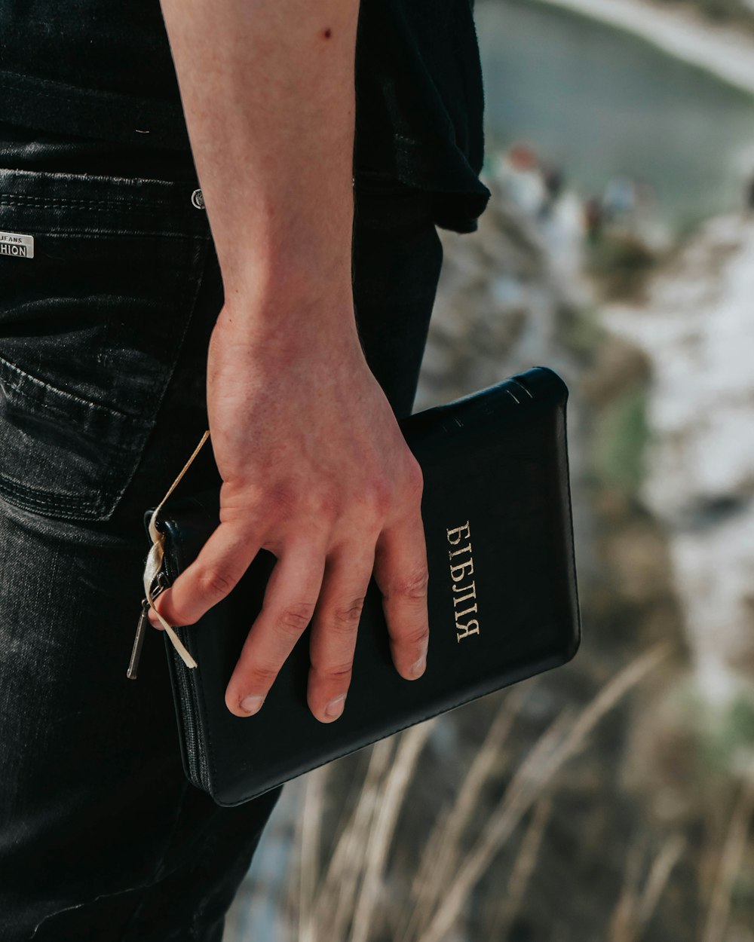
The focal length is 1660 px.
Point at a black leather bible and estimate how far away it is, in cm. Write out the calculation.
Pixel: (464, 600)
Edge pixels: (185, 762), (566, 468)
Span in pixels = sqrt((566 - 185)**2 + (762 - 468)**2) = 481 px
True span ~ 21.0 cm
Depth = focal length * true span / span in pixels = 1660 * 21.0 / 481 = 72.5 cm
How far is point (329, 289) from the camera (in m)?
0.622
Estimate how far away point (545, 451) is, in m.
0.754
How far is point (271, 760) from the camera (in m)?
0.685
